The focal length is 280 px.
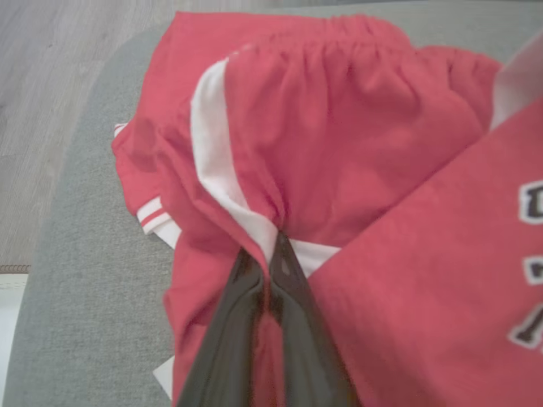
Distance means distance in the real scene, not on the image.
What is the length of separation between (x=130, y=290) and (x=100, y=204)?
0.058 metres

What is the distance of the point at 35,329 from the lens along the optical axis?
13.4 centimetres

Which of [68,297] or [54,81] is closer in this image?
[68,297]

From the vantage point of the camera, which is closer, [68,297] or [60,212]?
[68,297]

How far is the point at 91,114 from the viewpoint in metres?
0.195

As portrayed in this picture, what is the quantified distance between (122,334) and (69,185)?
10.3 centimetres

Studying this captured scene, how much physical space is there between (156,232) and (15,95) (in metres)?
0.891

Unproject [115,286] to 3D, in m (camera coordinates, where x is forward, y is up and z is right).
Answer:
(0.138, -0.043, -0.081)

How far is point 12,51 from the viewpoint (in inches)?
30.98

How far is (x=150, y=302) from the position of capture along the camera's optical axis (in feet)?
0.438

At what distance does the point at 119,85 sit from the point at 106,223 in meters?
0.114

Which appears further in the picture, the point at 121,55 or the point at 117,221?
the point at 121,55

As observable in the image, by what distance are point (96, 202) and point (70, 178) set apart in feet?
0.099

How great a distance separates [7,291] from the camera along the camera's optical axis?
1.267 ft

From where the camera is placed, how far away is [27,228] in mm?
545

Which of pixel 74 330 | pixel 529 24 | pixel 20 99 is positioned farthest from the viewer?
pixel 20 99

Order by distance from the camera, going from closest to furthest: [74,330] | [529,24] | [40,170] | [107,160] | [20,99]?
[74,330] < [107,160] < [529,24] < [40,170] < [20,99]

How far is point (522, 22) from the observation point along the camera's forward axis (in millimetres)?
213

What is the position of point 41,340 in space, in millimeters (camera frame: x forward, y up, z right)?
(131, -70, -118)

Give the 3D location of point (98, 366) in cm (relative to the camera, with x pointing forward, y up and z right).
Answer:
(12.3, -7.7, -8.2)

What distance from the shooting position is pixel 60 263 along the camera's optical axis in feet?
0.484

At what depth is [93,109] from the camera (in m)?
0.198

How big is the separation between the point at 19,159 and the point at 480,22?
2.794 feet
